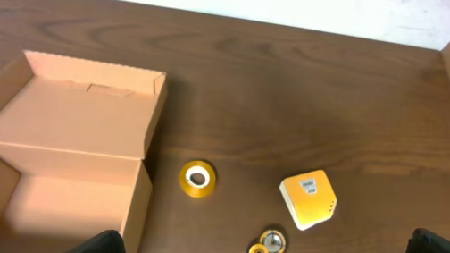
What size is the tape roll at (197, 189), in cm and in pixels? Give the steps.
Physical size ~ 5.6 cm
Opposite edges: (197, 161), (197, 197)
Apparent size = 197 - 161 = 36 px
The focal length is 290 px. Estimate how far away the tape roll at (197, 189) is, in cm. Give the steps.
Depth = focal length * physical size / apparent size = 290 * 5.6 / 36 = 45.1 cm
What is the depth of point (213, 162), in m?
0.486
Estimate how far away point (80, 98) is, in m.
0.413
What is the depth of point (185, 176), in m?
0.448
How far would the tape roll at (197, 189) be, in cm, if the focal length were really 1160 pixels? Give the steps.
Depth = focal length * physical size / apparent size = 1160 * 5.6 / 36 = 180.4 cm
